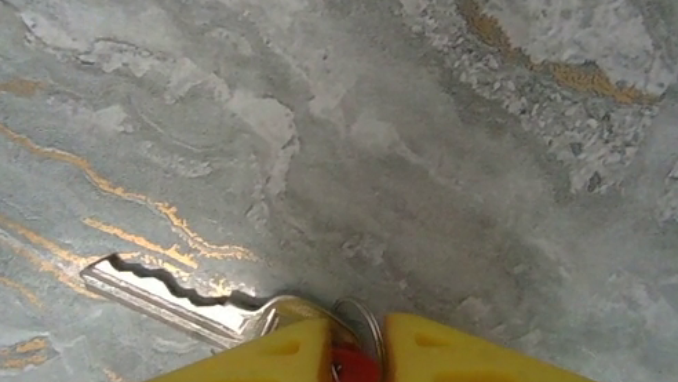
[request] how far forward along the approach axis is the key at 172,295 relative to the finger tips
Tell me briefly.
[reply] Approx. 0.01 m.
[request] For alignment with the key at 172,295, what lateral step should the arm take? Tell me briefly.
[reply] Roughly 0.03 m to the left for the key at 172,295.
